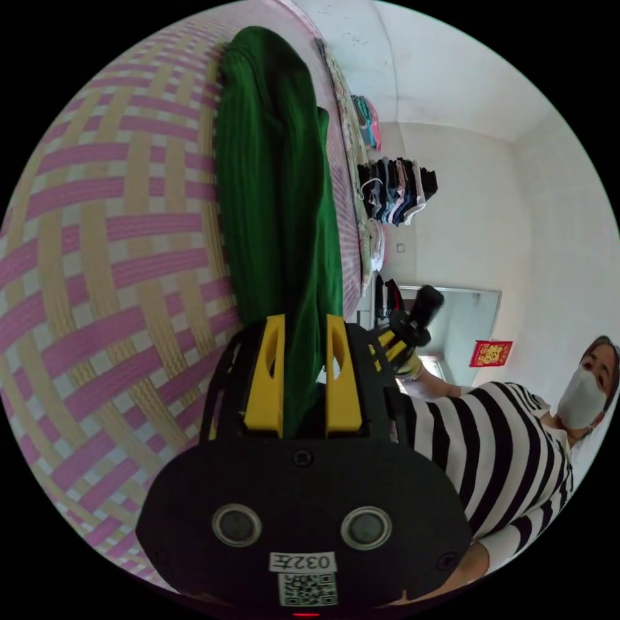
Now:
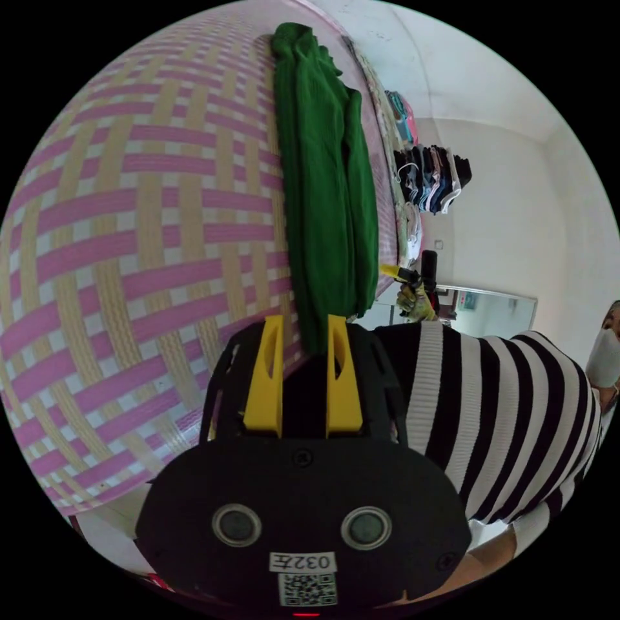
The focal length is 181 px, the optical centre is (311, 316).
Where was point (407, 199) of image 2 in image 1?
[369, 215]
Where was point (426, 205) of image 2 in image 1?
[389, 218]
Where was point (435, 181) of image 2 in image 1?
[399, 196]
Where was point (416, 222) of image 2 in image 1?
[379, 238]
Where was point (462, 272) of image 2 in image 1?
[424, 271]
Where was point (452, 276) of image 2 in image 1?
[415, 276]
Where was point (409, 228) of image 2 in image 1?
[372, 246]
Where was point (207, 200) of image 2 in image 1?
[172, 398]
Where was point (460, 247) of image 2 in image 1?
[422, 249]
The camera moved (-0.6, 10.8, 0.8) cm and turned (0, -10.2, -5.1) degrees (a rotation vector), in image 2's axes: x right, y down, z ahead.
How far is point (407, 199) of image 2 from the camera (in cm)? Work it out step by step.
Match in image 1: (369, 215)
Lens distortion: too large to triangulate
Depth by eye ≈ 72.0 cm
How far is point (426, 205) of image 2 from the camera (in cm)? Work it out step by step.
Match in image 1: (389, 218)
Lens distortion: too large to triangulate
Depth by eye ≈ 73.5 cm
